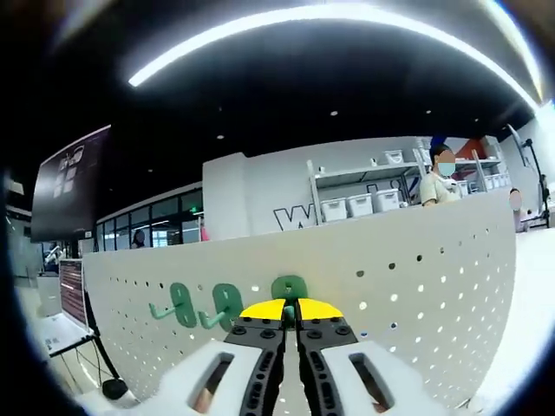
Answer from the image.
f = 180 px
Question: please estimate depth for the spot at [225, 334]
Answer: 0.12 meters

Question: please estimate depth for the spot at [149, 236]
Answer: 3.41 meters

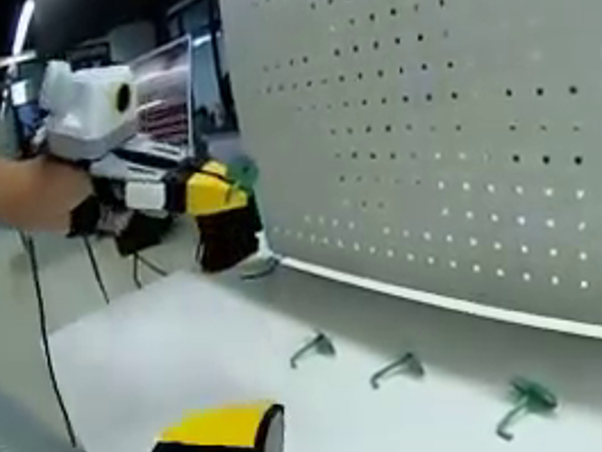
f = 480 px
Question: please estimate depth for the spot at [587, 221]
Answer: 0.31 meters

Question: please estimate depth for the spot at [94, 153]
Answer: 0.36 meters

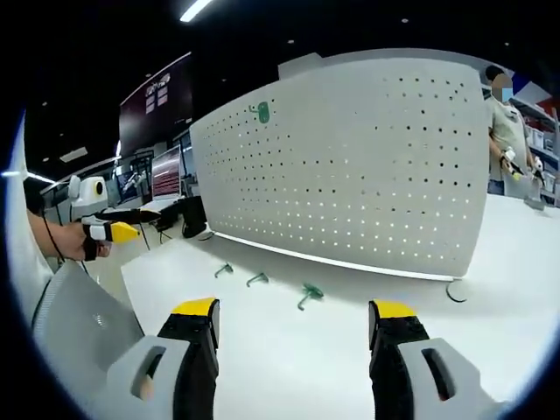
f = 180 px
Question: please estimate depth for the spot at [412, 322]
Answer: 0.07 meters

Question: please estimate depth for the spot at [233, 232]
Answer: 0.52 meters

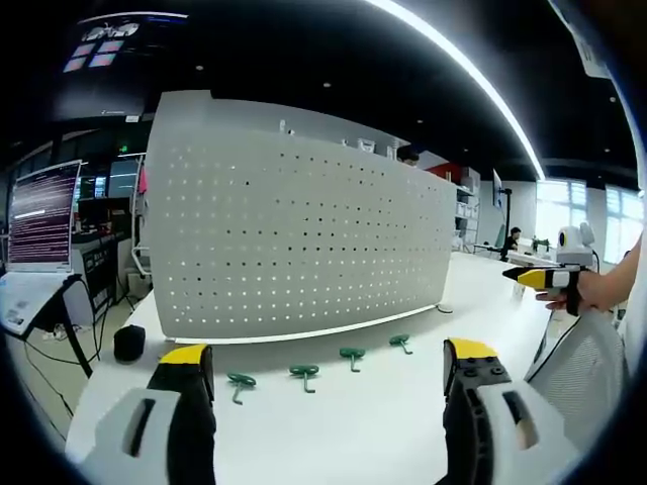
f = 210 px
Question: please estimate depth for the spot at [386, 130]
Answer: 3.18 meters

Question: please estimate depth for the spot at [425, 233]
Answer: 0.49 meters

